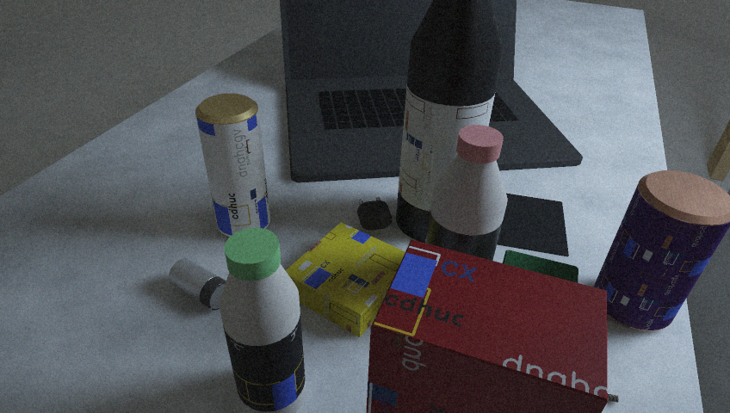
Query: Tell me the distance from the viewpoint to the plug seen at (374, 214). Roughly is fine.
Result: 51 centimetres.
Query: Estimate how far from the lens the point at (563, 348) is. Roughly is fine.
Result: 21 centimetres.
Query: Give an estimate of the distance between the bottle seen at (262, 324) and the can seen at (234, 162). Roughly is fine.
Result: 19 centimetres.
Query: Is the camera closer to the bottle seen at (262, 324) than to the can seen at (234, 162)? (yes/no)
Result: Yes.
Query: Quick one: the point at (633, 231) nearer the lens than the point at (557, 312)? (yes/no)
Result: No.
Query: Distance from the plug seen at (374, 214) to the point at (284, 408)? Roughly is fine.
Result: 21 centimetres.
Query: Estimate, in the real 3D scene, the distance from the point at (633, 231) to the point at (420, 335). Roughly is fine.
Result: 25 centimetres.
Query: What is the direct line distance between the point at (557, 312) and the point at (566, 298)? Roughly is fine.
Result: 1 centimetre.
